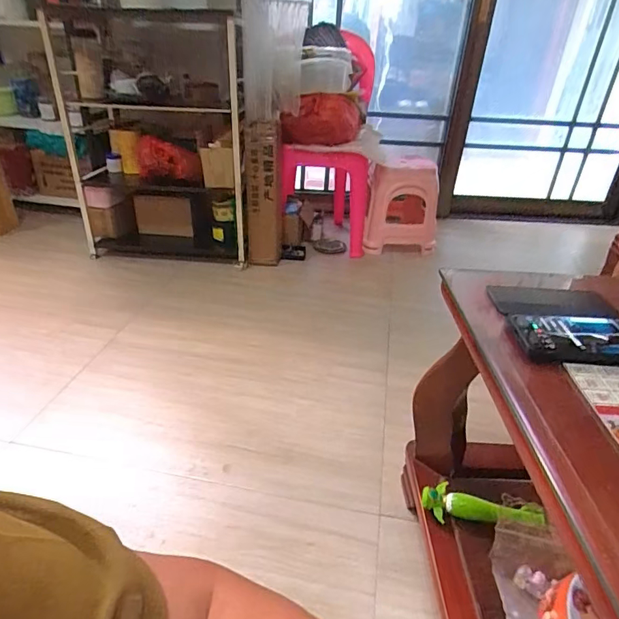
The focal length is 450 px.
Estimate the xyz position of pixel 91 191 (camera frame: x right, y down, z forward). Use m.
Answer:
(-0.828, -0.448, 1.713)

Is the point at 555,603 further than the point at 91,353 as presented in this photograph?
No

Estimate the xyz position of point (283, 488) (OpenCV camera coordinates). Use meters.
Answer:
(-0.054, 0.364, 0.914)

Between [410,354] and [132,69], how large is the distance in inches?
63.52

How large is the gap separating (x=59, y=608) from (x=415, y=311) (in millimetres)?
1475

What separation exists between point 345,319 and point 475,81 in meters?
1.63

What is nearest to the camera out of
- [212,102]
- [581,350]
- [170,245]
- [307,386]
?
[581,350]

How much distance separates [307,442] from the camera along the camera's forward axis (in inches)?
40.45

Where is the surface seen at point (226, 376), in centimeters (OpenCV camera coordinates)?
(-22.4, 18.1, 122.0)

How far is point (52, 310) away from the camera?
145.5 cm

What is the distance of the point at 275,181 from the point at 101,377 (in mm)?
915

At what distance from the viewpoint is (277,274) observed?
175.2cm

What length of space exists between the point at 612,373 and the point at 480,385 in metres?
0.77

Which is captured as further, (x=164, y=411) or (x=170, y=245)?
(x=170, y=245)

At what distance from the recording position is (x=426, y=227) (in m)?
2.03

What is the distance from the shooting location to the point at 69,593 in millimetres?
181

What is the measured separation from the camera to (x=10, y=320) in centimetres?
139.3

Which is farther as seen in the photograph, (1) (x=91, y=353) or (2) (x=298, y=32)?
(2) (x=298, y=32)

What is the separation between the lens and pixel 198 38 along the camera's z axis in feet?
5.22

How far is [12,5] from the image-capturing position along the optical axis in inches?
71.87

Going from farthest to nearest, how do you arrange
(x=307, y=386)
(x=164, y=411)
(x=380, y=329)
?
(x=380, y=329) → (x=307, y=386) → (x=164, y=411)

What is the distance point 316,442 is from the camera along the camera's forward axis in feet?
3.38

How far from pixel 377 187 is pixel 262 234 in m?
0.52
